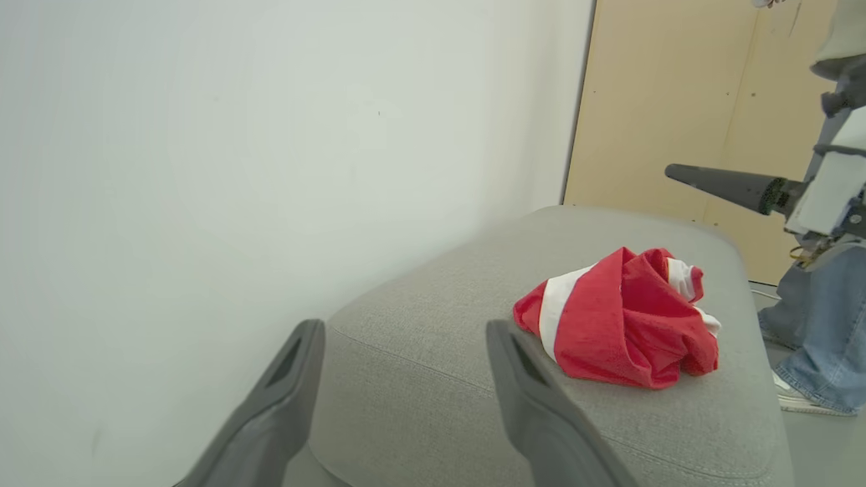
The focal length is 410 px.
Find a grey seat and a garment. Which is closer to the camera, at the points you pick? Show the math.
Grey seat: pixel (407, 438), depth ≈ 48.1 cm
Garment: pixel (616, 321), depth ≈ 38.4 cm
Comparison: 38.4 < 48.1
Answer: garment
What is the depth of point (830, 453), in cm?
77.7
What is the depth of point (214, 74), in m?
0.54
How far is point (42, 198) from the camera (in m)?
0.44
